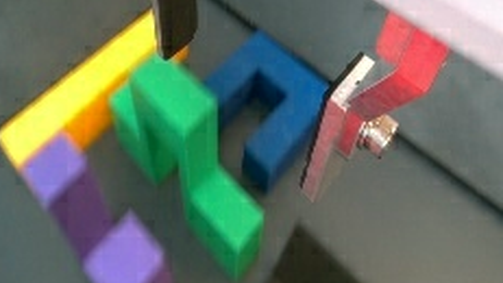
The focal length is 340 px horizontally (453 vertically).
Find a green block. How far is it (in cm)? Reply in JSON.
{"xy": [221, 214], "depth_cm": 25.5}
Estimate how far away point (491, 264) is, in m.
0.28
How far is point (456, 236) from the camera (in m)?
0.30
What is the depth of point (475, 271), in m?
0.28
